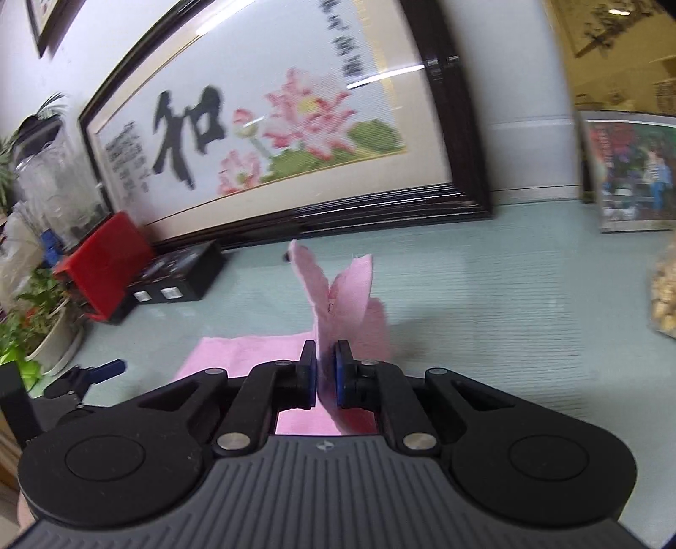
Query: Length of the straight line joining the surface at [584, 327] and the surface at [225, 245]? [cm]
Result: Somewhere around 55.7 centimeters.
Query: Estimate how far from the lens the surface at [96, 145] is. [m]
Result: It's 0.603 meters away.
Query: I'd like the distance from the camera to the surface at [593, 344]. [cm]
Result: About 18.1 centimeters from the camera.
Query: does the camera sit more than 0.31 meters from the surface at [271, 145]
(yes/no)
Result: yes
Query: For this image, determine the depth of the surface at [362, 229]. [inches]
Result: That's 17.0 inches.
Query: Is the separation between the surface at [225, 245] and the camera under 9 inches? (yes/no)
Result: no
